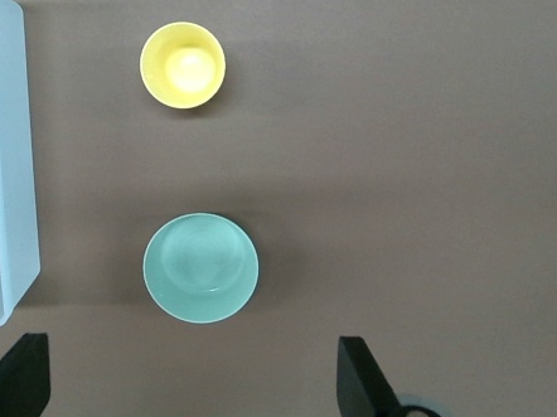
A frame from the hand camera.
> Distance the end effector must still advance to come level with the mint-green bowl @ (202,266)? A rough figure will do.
38 cm
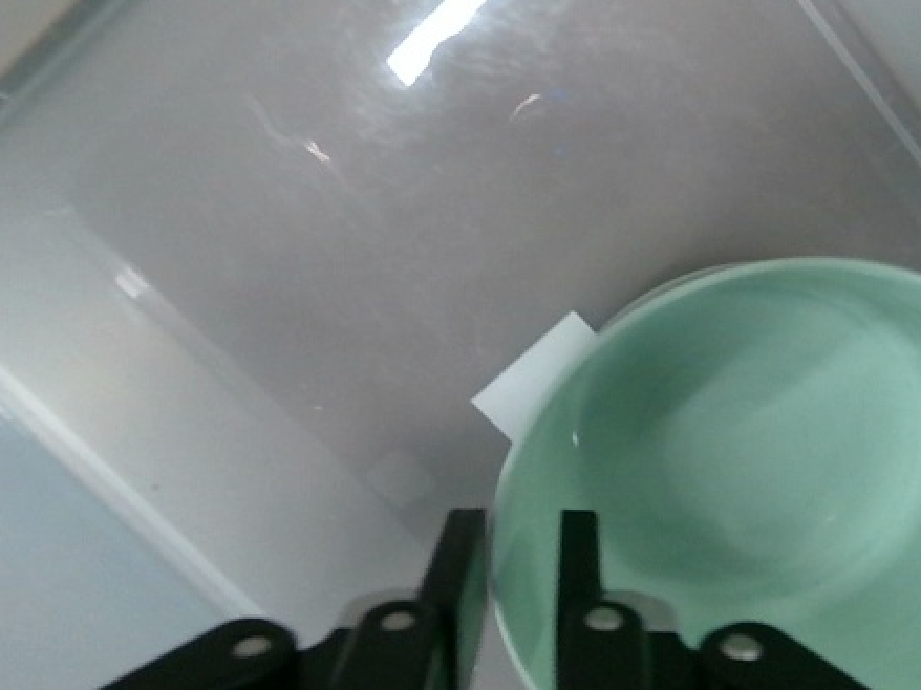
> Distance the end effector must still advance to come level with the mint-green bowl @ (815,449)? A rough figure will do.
4 cm
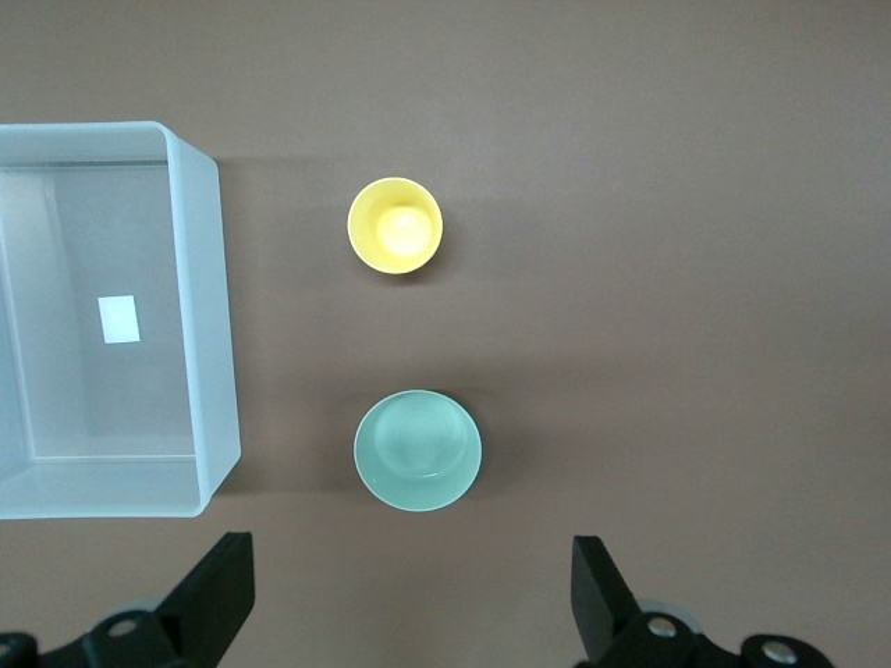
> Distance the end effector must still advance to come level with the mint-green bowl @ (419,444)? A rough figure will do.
38 cm
